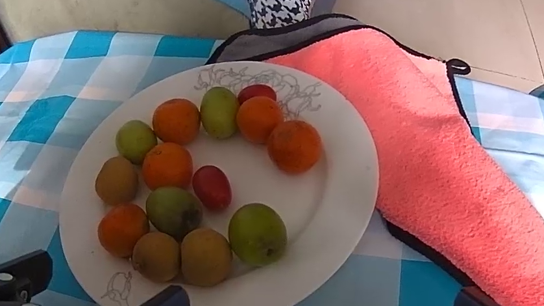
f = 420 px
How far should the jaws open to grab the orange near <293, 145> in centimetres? About 3 cm.
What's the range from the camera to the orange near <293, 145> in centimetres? About 24 cm.
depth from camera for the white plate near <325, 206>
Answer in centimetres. About 24 cm.
